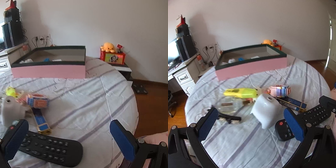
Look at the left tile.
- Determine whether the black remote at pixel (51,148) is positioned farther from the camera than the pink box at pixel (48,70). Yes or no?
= No
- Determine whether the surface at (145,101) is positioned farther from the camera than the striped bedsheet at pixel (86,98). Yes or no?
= Yes
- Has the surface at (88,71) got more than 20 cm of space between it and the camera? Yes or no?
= Yes
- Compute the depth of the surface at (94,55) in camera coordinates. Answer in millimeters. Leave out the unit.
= 1421
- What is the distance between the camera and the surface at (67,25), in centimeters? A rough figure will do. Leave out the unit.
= 117
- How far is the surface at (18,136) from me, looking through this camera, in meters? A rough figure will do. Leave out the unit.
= 0.07
